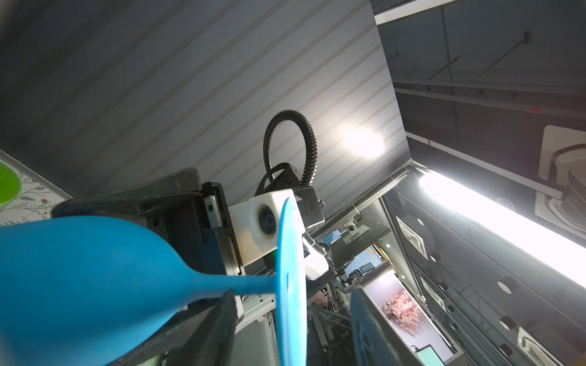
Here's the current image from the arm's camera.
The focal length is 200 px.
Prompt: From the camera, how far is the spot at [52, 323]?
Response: 0.07 m

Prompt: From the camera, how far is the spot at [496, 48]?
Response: 2.09 m

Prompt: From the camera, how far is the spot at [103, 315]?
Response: 0.08 m

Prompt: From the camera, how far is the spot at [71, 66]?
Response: 0.46 m

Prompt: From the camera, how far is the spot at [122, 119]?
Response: 0.53 m

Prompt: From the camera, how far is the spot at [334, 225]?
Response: 0.86 m

